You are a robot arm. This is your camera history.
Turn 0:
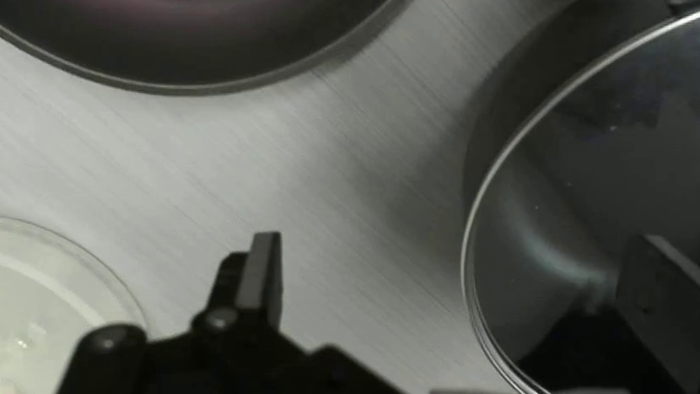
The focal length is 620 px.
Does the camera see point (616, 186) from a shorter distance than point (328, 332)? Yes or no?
Yes
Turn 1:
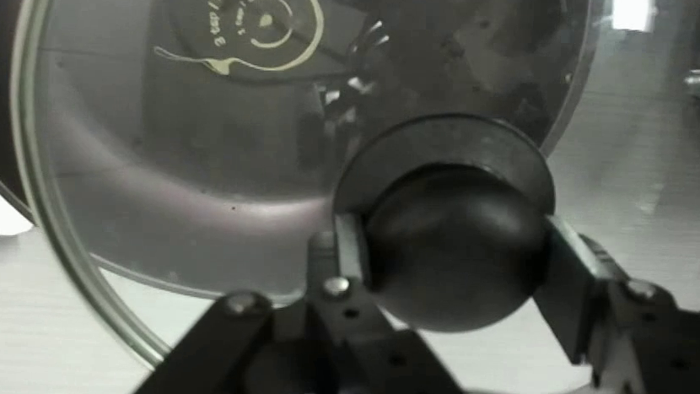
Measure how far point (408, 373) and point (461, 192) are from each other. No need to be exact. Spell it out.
Six centimetres
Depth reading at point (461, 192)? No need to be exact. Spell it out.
Fifteen centimetres
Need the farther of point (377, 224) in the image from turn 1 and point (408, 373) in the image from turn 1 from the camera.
Point (377, 224) in the image from turn 1
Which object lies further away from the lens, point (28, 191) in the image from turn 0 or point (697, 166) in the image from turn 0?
Point (28, 191) in the image from turn 0
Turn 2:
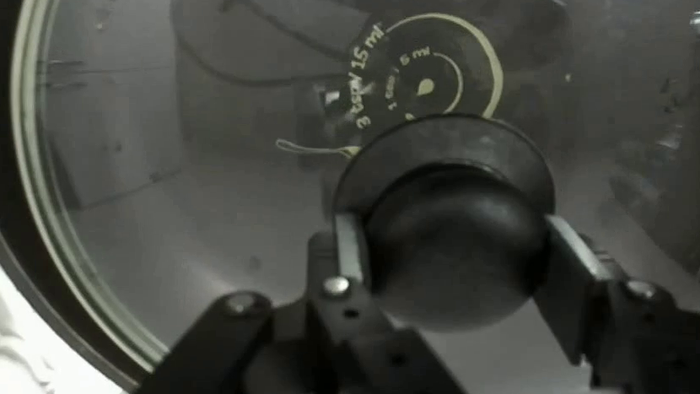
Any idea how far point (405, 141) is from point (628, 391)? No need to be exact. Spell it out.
Eight centimetres
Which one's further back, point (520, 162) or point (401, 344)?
Point (520, 162)
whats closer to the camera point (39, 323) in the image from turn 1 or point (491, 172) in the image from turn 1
Point (491, 172) in the image from turn 1
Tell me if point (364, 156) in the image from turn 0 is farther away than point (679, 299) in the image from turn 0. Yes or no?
Yes
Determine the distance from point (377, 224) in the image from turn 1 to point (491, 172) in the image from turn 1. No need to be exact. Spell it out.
Three centimetres
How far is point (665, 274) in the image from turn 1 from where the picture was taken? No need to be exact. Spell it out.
Forty-six centimetres
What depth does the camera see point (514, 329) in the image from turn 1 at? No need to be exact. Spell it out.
Forty-nine centimetres
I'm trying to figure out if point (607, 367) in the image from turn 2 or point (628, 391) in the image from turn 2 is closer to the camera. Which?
Point (628, 391) in the image from turn 2
